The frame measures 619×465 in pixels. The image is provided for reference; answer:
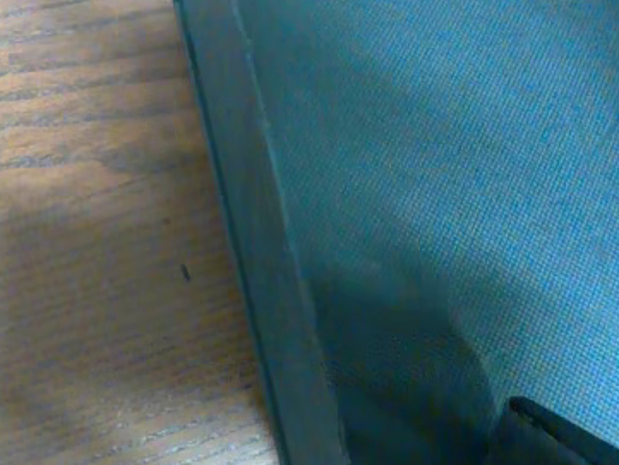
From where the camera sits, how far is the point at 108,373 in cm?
16.6

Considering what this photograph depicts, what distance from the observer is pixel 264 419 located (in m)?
0.173

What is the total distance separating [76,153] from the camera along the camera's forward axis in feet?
0.599

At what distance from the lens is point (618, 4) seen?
136 mm

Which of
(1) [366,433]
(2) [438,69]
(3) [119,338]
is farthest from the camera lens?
(3) [119,338]

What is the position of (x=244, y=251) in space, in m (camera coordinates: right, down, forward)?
(-0.021, 0.006, 0.172)

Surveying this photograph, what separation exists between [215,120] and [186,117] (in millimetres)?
25

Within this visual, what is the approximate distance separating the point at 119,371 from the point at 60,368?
0.059 ft

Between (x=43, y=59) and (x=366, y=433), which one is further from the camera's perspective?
(x=43, y=59)

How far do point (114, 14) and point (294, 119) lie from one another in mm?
125

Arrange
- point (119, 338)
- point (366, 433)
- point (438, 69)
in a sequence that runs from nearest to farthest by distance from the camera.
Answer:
1. point (366, 433)
2. point (438, 69)
3. point (119, 338)

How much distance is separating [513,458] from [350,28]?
0.289 ft

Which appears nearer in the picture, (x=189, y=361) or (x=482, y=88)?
(x=482, y=88)

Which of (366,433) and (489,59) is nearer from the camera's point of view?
(366,433)

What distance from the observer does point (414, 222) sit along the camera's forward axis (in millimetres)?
114

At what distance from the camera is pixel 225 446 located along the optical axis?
0.553 feet

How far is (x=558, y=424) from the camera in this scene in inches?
3.38

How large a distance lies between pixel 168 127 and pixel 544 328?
0.136m

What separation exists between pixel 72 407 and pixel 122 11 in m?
0.143

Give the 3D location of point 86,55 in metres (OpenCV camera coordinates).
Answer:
(-0.081, -0.064, 0.193)

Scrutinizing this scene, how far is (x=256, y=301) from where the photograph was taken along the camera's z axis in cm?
16.8

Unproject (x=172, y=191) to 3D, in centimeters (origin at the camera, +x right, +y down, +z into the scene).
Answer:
(-4.7, -1.4, 18.7)

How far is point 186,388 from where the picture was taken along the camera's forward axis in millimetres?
170
